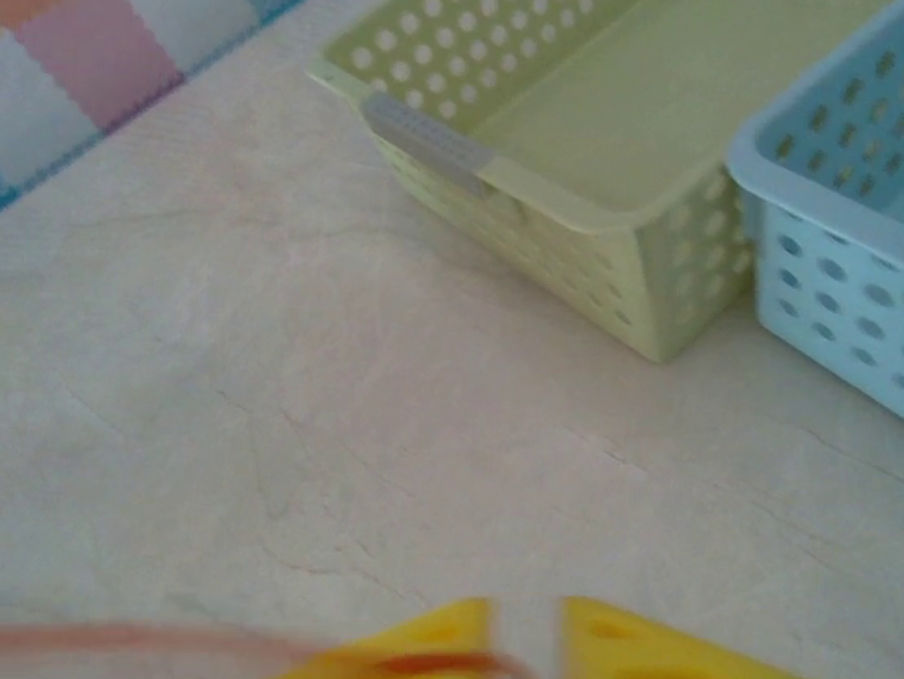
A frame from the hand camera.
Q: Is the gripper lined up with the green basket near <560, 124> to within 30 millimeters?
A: nope
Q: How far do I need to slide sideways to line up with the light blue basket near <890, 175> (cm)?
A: 13.7 centimeters right
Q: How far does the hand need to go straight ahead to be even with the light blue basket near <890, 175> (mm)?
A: 179 millimeters
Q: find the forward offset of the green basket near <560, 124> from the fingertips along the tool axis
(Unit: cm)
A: 29.8 centimeters
